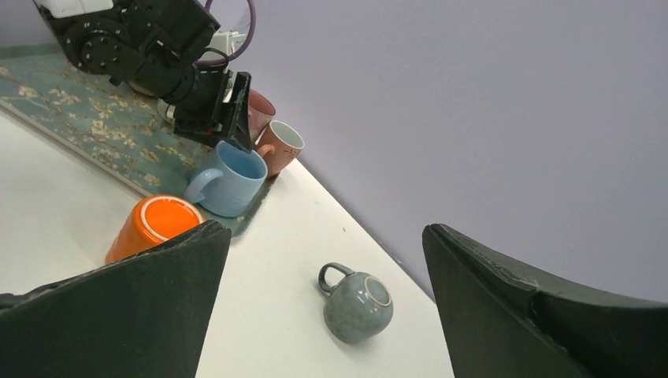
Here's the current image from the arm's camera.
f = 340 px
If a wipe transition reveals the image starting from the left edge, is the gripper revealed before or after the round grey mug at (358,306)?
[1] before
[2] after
1
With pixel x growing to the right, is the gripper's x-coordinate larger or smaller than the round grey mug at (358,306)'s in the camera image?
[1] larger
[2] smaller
2
